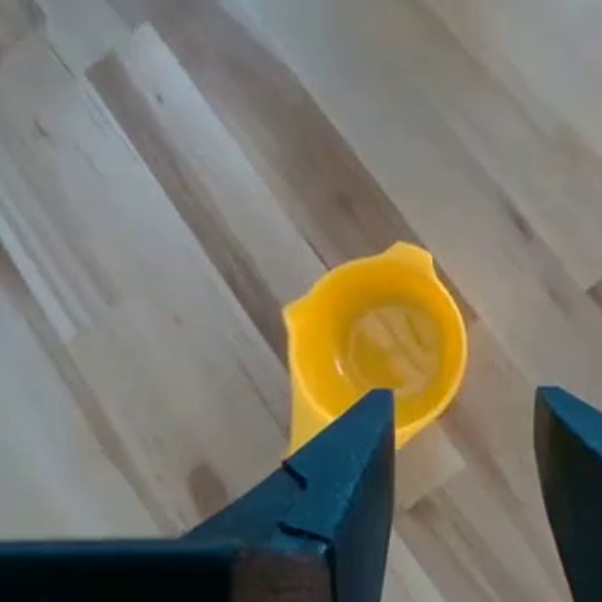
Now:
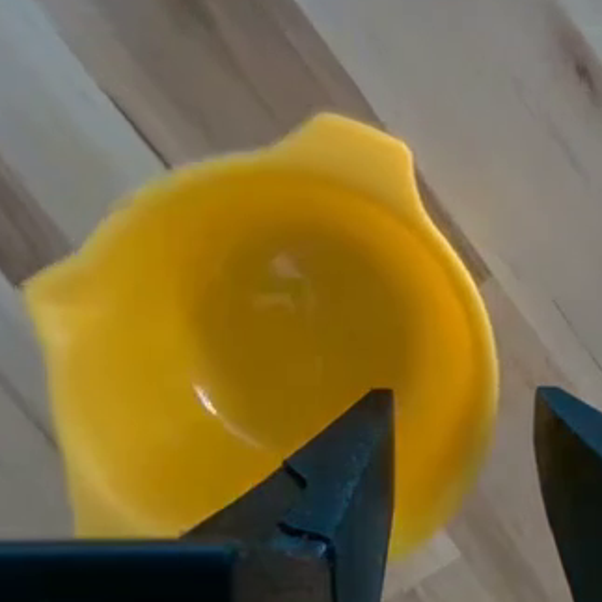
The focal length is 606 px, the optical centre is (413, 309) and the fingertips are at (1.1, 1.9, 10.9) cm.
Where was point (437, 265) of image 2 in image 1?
[450, 313]
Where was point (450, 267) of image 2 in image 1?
[455, 313]
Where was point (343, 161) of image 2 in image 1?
[406, 258]
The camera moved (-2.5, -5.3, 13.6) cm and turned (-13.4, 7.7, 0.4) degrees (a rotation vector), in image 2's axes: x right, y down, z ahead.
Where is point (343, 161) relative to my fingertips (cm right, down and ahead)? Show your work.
Same point in image 1: (406, 258)
Lens distortion: too large to triangulate
Estimated depth ≈ 9.4 cm
Right of the camera = (x - centre x) × depth / focal length = (343 - 413) × 9.4 / 606 = -1.1 cm
Down from the camera = (y - centre y) × depth / focal length = (161 - 309) × 9.4 / 606 = -2.3 cm
From the fingertips = (right, down, depth) - fingertips = (-1.1, -2.3, 9.4) - (1.1, 1.9, 10.9) = (-2.2, -4.2, -1.5) cm
Between the fingers? no
